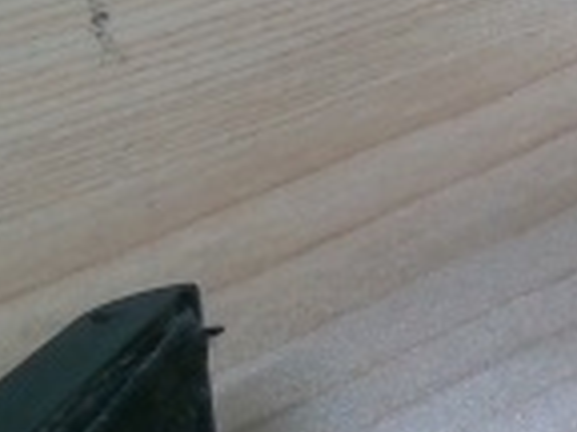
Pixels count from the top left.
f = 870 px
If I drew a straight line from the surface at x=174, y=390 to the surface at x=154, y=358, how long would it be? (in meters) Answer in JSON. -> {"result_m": 0.005}
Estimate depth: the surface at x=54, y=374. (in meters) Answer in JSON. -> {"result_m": 0.075}
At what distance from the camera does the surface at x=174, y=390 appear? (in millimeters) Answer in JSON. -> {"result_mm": 85}
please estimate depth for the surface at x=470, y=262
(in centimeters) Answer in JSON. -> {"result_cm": 11.5}
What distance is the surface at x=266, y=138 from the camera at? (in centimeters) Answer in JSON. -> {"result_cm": 13.1}
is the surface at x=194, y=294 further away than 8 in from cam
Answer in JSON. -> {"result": false}
